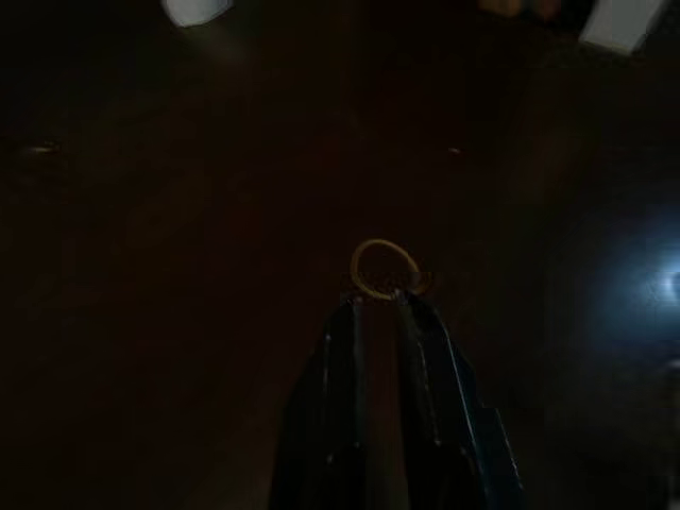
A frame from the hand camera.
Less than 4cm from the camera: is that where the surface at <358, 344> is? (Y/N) N
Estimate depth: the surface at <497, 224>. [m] Somewhere near 0.287m.
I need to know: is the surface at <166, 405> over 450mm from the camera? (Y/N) N
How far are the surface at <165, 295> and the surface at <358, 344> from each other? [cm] Straight line: 18.6cm.
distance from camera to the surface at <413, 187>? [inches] Roughly 12.0in from the viewpoint.
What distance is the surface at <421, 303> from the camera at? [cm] The depth is 9.5cm.
